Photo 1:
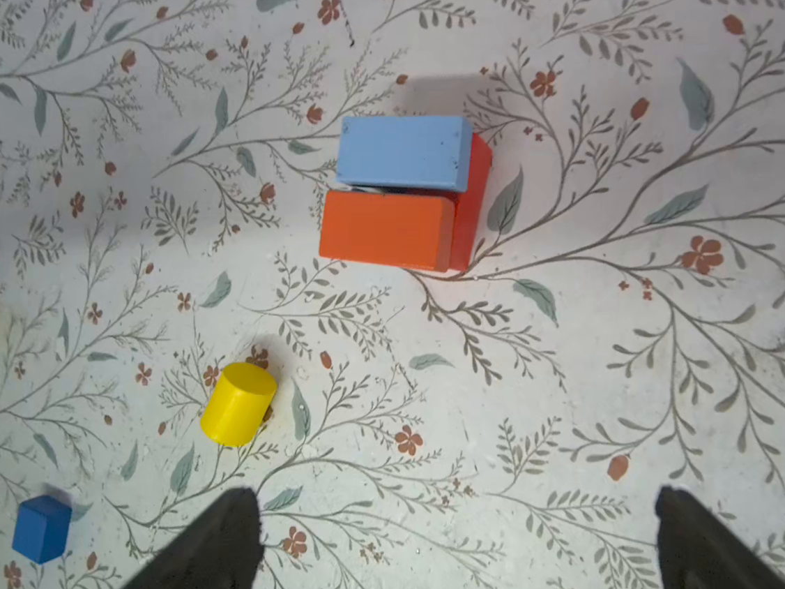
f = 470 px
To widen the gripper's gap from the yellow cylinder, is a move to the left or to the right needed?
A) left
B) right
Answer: B)
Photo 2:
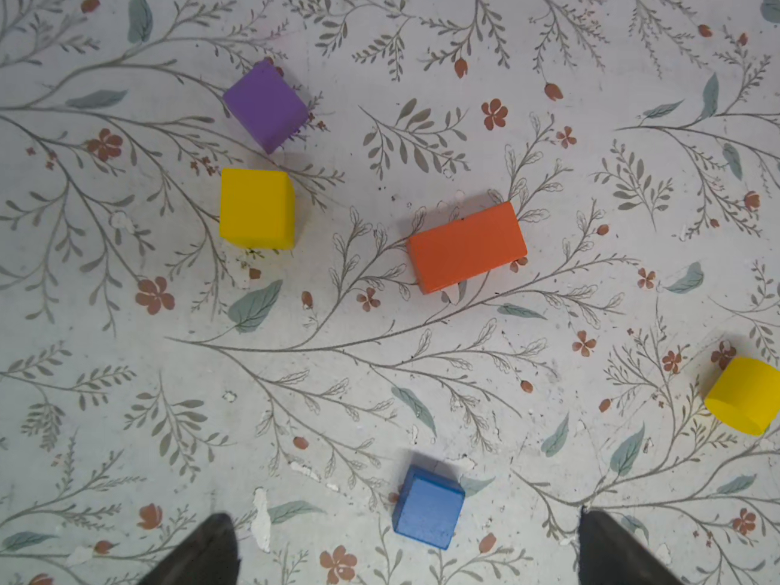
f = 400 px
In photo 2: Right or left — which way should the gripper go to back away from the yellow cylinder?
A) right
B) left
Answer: B)
